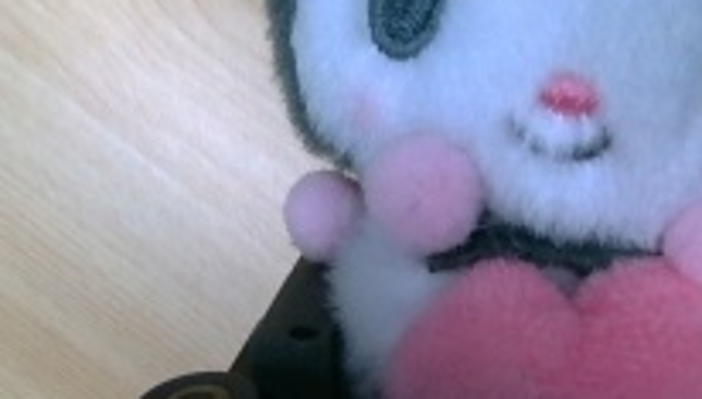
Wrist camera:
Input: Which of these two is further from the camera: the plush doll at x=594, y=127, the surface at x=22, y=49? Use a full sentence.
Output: Ranking the plush doll at x=594, y=127 and the surface at x=22, y=49 by depth, the farther comes out as the surface at x=22, y=49.
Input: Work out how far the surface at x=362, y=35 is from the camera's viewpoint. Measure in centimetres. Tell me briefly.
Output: The scene depth at the surface at x=362, y=35 is 6.6cm.
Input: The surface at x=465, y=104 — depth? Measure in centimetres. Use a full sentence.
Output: The range from the camera to the surface at x=465, y=104 is 6.1cm.
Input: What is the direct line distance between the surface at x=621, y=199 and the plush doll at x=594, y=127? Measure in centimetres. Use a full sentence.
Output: The direct distance between the surface at x=621, y=199 and the plush doll at x=594, y=127 works out to 0.7cm.
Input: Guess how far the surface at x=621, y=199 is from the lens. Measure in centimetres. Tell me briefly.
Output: The surface at x=621, y=199 lies at roughly 5.8cm from the camera.
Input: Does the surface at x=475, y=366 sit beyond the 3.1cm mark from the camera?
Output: Yes.
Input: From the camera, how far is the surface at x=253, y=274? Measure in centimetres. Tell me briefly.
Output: The surface at x=253, y=274 sits 21.7cm from the camera.
